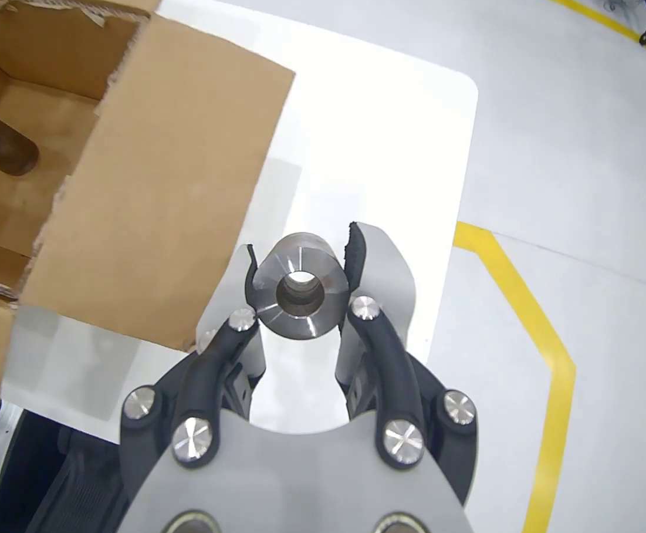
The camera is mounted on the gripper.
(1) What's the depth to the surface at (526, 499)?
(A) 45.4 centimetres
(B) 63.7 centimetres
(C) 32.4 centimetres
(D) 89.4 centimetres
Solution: D
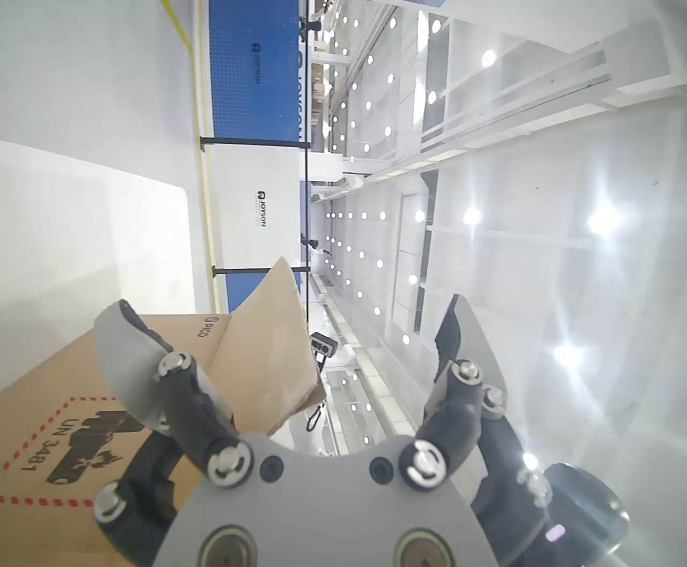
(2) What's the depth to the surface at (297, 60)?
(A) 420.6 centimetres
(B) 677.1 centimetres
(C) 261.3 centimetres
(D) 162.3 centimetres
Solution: C
